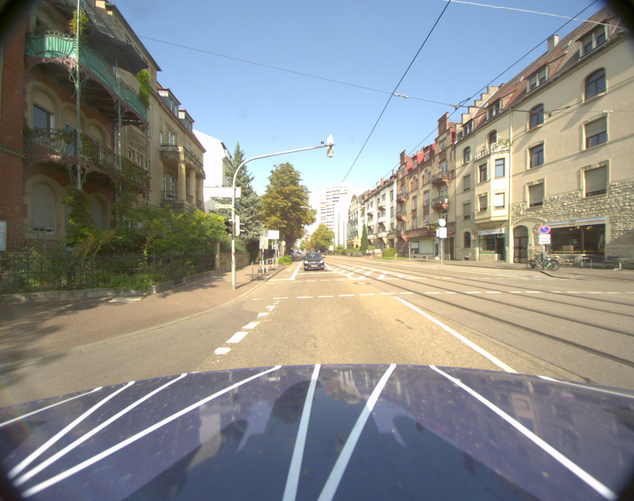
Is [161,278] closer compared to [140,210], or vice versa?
[161,278]

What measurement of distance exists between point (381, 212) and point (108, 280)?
51418 millimetres

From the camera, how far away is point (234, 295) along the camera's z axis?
8.60 m

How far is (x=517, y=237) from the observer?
21.6 m

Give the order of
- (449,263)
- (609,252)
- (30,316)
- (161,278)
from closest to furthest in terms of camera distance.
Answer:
(30,316) → (161,278) → (609,252) → (449,263)

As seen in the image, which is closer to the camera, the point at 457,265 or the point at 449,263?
the point at 457,265

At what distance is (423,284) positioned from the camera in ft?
34.3

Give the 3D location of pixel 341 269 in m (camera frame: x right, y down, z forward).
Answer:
(1.97, 1.43, 18.71)

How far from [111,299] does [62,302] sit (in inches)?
42.0

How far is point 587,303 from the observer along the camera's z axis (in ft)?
21.8

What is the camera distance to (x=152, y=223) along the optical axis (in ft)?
37.1

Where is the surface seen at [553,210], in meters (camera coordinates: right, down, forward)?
(19.32, -3.46, 18.30)

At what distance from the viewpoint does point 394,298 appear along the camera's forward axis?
751 centimetres

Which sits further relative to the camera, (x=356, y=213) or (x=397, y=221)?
(x=356, y=213)

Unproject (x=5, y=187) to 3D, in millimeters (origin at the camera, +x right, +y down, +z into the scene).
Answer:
(-11519, -2402, 8202)

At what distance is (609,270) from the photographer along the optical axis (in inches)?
581

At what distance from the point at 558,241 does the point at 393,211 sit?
1146 inches

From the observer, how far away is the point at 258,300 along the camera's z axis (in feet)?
25.5

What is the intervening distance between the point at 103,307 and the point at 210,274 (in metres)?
6.41

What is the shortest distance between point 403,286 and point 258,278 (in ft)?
27.1

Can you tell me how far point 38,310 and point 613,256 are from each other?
28.6m

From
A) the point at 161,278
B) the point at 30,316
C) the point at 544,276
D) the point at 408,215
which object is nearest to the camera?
the point at 30,316

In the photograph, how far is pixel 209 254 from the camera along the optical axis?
13.4 meters
